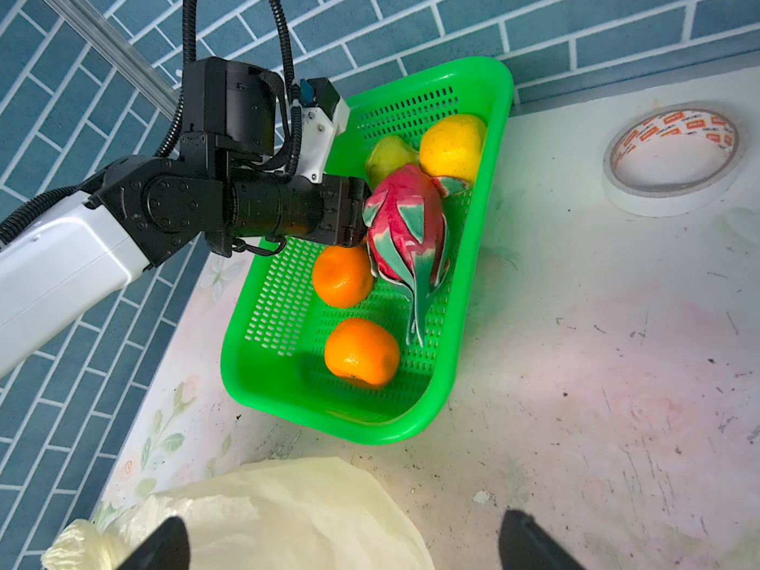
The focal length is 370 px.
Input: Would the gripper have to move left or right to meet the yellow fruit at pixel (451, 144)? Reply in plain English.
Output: The answer is right.
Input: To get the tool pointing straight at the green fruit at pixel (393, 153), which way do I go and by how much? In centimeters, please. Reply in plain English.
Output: Go 7.0cm right and 5.9cm up.
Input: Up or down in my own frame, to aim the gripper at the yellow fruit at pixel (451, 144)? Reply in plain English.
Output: Go up.
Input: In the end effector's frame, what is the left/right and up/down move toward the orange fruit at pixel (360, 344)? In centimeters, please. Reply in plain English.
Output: The gripper should go 2.5cm right and 9.0cm down.
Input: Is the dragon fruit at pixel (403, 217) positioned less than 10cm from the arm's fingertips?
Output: no
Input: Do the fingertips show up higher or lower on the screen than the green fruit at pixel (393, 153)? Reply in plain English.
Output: In the image, the fingertips appear lower than the green fruit at pixel (393, 153).
